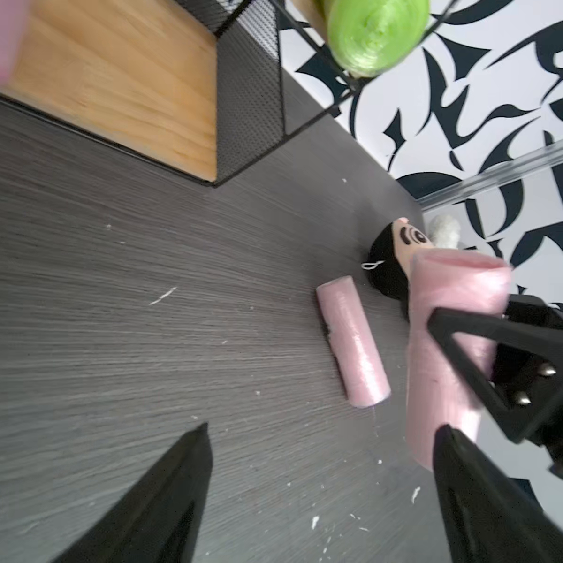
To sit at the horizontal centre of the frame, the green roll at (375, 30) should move left.
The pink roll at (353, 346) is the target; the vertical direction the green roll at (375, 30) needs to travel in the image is down.
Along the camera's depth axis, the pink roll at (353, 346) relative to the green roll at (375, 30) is farther.
